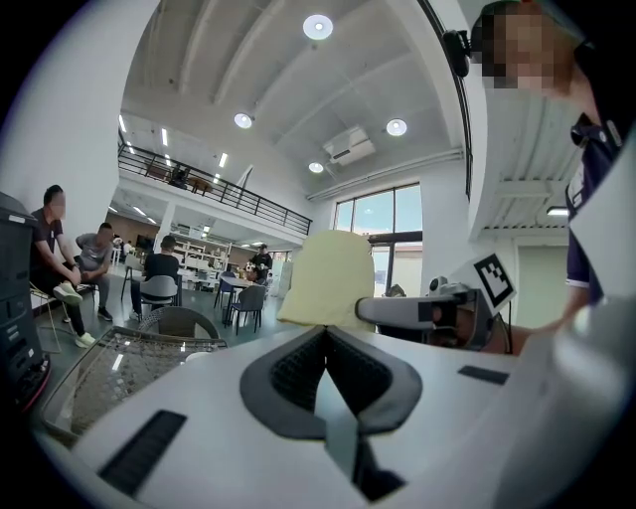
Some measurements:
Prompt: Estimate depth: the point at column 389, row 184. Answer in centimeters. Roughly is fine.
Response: 452 cm

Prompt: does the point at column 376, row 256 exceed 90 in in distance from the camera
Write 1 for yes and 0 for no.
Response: 1

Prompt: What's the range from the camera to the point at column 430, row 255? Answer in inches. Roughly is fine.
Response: 130 in

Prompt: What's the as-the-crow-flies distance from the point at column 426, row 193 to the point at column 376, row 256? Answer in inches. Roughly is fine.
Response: 97 in

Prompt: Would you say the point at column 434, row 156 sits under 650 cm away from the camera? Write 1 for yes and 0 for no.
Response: 1

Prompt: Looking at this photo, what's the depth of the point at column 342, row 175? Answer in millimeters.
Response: 5617 mm

